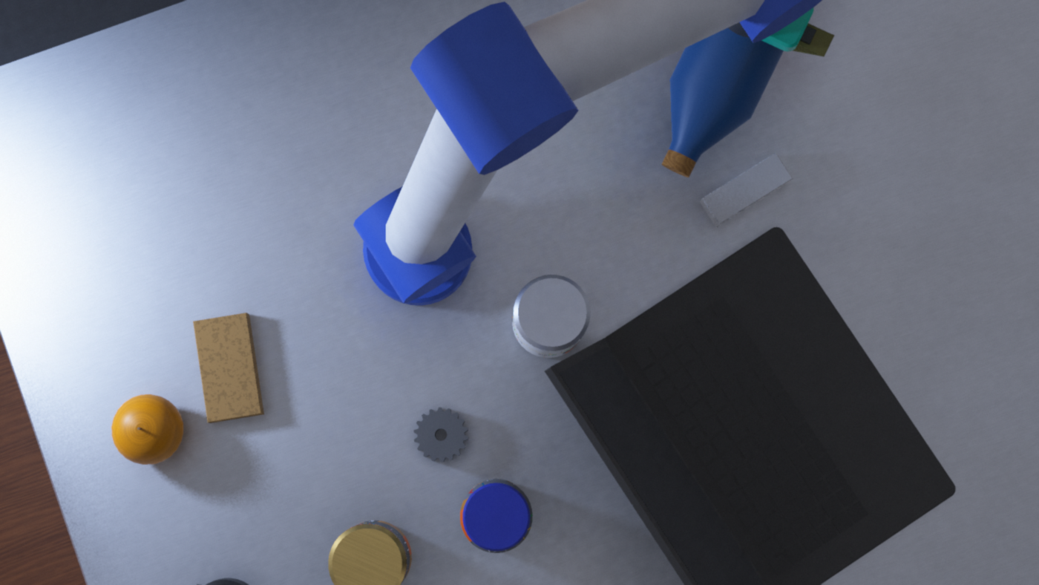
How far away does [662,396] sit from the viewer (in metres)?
1.680

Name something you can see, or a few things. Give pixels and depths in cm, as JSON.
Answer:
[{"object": "box", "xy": [228, 367], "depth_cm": 166.8}, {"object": "can", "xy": [370, 555], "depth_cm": 156.4}]

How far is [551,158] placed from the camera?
1717mm

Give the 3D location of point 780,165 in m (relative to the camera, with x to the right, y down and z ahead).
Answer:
(0.267, -0.129, 1.695)

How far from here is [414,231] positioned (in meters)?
1.473

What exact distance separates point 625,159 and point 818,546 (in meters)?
0.440

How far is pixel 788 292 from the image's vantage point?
5.559 feet

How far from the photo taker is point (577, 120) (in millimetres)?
1721

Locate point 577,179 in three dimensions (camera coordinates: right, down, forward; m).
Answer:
(0.060, -0.117, 1.715)

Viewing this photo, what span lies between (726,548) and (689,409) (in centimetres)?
14.9

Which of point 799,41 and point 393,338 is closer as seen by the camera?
point 799,41

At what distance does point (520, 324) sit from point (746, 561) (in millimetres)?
334

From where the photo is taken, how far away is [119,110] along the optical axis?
1714 mm

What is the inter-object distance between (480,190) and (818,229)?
1.647 ft

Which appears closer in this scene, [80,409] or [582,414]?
[582,414]

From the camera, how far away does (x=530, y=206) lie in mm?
1711

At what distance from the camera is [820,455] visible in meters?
1.678
